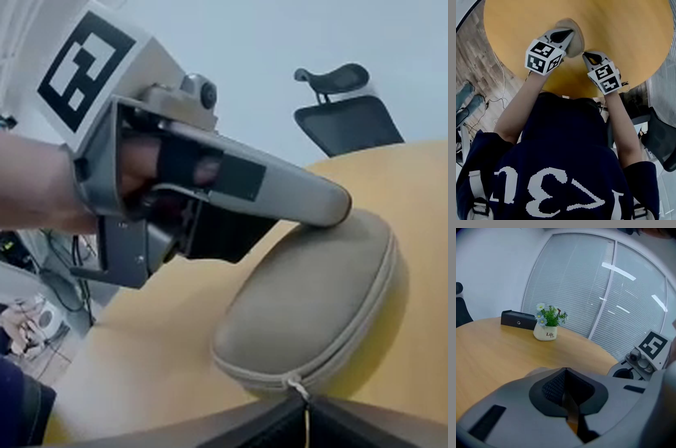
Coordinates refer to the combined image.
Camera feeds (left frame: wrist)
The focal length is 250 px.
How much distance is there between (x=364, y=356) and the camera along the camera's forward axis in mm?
115

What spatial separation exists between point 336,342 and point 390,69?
4.383 feet

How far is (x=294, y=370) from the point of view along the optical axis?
0.11 meters

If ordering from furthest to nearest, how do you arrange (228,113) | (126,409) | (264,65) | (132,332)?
(228,113)
(264,65)
(132,332)
(126,409)

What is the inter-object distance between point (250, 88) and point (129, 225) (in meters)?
1.50

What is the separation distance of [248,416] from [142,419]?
0.12 metres

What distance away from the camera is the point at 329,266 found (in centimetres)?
12.2

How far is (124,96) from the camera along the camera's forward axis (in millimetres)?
120

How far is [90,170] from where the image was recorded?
12.8 cm

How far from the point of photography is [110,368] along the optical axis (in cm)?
22.1

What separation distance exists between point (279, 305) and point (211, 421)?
67 millimetres

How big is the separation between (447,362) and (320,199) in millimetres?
118

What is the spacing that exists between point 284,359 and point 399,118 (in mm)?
1328

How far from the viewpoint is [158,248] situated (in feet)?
0.52

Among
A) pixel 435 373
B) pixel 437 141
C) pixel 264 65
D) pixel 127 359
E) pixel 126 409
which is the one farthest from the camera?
pixel 264 65

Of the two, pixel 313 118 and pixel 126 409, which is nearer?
pixel 126 409

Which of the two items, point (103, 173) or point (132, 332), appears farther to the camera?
point (132, 332)

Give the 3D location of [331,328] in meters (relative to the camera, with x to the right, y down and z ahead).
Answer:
(0.054, 0.054, 0.111)

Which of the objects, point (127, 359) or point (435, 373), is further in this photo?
point (127, 359)

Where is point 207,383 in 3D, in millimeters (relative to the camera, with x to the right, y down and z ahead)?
(-17, 109, 153)

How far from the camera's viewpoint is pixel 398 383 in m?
0.09

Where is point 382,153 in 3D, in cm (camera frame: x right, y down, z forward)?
(37.1, -19.1, 52.7)

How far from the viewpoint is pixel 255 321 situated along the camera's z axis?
0.416ft
